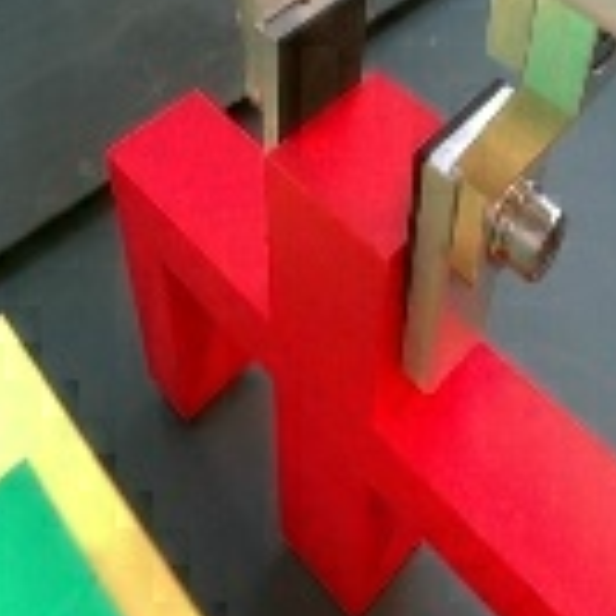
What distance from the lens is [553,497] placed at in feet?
0.45

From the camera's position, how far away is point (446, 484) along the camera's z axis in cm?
13.9

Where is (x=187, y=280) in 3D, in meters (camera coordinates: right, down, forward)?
(-0.030, -0.005, 0.187)

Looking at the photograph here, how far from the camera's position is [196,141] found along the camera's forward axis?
0.20m

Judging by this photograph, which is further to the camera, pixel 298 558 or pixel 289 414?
pixel 298 558

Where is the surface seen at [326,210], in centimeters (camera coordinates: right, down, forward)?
(0.3, -1.3, 13.0)

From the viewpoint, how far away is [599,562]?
0.423ft

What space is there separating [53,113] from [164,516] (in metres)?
0.13

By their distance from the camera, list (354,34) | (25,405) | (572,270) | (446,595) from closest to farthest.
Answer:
(354,34), (25,405), (446,595), (572,270)

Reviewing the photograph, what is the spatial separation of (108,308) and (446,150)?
17.7 centimetres

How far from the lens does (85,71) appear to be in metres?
0.29

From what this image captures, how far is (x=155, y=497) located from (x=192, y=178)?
0.252 feet

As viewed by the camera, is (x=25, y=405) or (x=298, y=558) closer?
(x=25, y=405)

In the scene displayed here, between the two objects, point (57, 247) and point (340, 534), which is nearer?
point (340, 534)

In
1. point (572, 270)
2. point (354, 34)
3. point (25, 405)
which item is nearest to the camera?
point (354, 34)

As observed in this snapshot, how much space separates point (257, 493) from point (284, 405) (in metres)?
0.05

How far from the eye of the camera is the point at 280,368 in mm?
169

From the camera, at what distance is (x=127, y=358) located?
25.0cm

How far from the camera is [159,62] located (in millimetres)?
301

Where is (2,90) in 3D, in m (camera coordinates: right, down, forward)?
(-0.110, -0.058, 0.271)

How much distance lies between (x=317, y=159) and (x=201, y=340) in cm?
9.3

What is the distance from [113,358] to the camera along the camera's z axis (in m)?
0.25

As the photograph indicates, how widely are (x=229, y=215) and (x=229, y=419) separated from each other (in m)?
0.07
